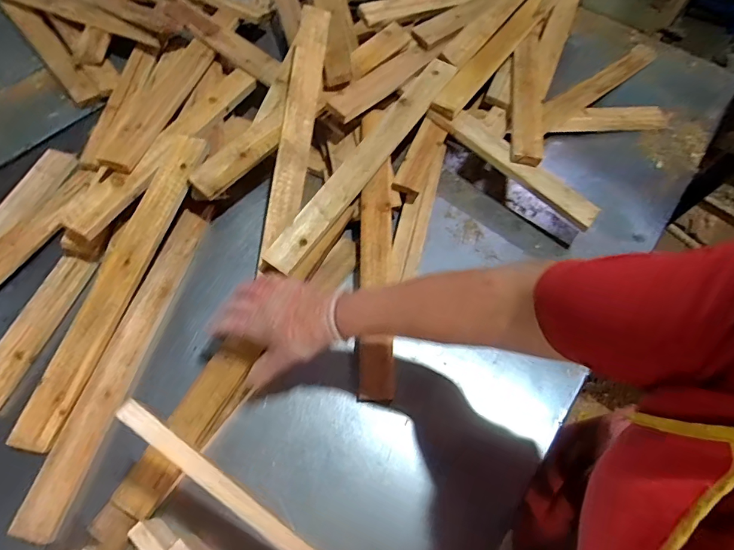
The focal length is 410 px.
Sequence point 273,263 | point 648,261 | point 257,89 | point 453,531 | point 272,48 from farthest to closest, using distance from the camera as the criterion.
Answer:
1. point 272,48
2. point 257,89
3. point 273,263
4. point 453,531
5. point 648,261

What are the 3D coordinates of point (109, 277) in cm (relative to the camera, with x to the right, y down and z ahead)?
(-37.7, 0.3, 60.1)

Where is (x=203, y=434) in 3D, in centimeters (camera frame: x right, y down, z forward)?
(-20.8, 20.4, 52.3)

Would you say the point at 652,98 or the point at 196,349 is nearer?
the point at 196,349

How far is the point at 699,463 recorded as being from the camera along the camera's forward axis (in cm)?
23.0

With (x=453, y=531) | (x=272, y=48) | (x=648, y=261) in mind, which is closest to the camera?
(x=648, y=261)

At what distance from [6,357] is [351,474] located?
20.48 inches

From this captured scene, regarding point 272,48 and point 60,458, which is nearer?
point 60,458

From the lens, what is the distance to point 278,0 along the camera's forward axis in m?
1.003

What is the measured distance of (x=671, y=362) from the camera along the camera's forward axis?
28.0 centimetres

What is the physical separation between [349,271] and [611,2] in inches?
40.95

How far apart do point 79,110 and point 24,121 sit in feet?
0.380

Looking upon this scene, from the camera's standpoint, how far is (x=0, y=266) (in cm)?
63.2

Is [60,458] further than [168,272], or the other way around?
[168,272]

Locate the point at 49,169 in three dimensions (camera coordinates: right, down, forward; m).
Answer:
(-0.585, -0.195, 0.757)

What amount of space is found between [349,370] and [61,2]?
1.067m

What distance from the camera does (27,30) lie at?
3.110 ft

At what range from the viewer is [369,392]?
1.939ft

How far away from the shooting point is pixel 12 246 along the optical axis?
2.124 ft

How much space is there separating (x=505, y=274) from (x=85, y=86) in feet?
3.111

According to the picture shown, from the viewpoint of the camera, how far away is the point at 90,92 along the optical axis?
0.853 metres

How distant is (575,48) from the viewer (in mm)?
1045

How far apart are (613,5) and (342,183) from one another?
3.129 ft
